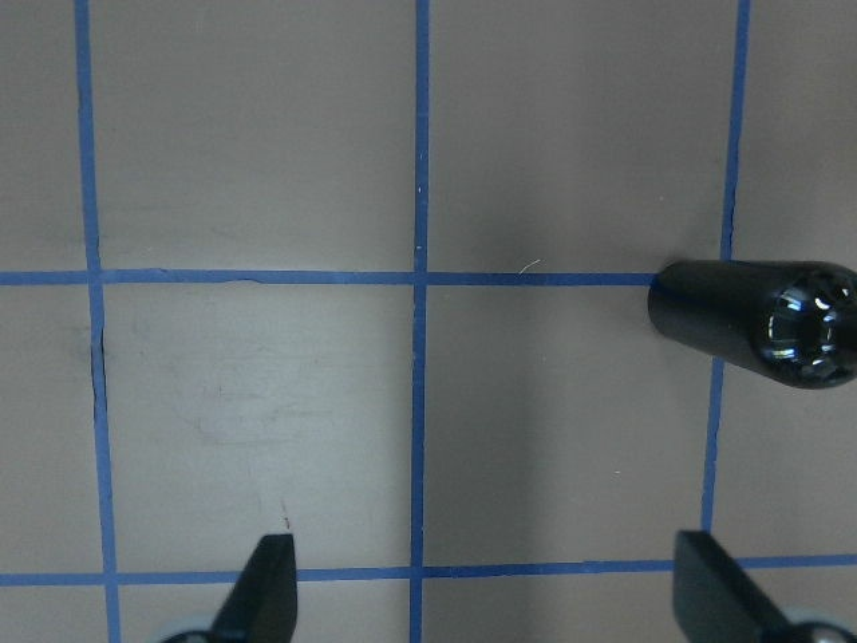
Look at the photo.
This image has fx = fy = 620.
Relative to the end effector, the bottle falls on the right.
Along where the gripper points, the separation between its tips and the bottle is 18 centimeters.
